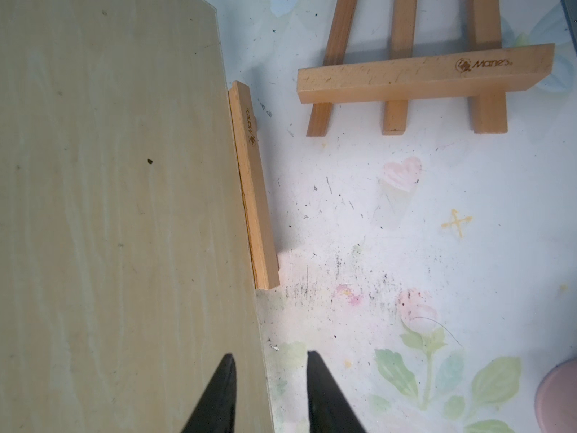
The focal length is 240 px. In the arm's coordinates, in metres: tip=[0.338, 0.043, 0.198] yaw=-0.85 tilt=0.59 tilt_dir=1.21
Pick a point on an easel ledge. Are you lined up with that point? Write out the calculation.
Easel ledge: pixel (421, 75)
Spot straight below the gripper: (315, 280)
Offset right in the image ≈ 0.095 m
Offset up in the image ≈ 0.178 m
Image right, in the arm's axes = (cos(yaw), sin(yaw)) = (cos(-0.85), sin(-0.85)) = (0.660, -0.751)
Image up, in the arm's axes = (-sin(yaw), cos(yaw)) = (0.751, 0.660)
Move = offset right × image right + offset up × image up = 0.095 × (0.660, -0.751) + 0.178 × (0.751, 0.660) = (0.196, 0.046) m
Target = tip + move = (0.338, 0.043) + (0.196, 0.046) = (0.534, 0.089) m
Length of the move = √(0.196² + 0.046²) = 0.201 m
Lined up (within 0.02 m)? 0.201 ≥ 0.02, so no
